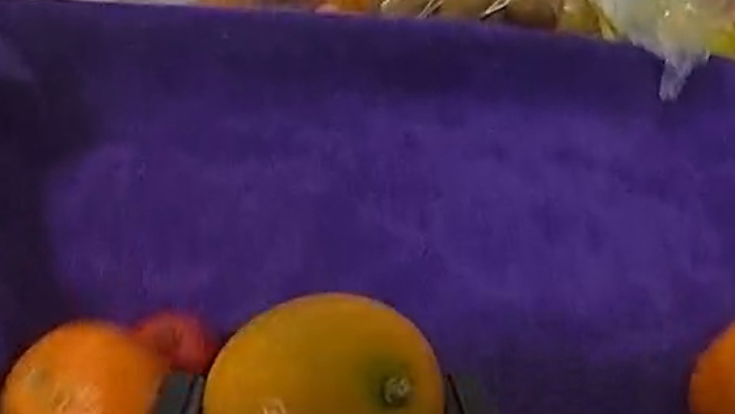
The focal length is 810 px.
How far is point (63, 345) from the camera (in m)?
0.171
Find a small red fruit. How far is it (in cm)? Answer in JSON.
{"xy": [184, 338], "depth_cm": 19.8}
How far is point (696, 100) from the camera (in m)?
0.330
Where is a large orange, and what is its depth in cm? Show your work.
Pixel: (321, 404)
Endpoints: (203, 406), (443, 406)
Size in the image = 443 − 203 = 240 px
Real size ≈ 3.2 cm
Depth = focal length × real size / size in the image = 810 × 3.2 / 240 = 10.8 cm
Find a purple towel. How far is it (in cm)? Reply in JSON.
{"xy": [569, 232], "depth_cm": 28.2}
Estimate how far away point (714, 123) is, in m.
0.330
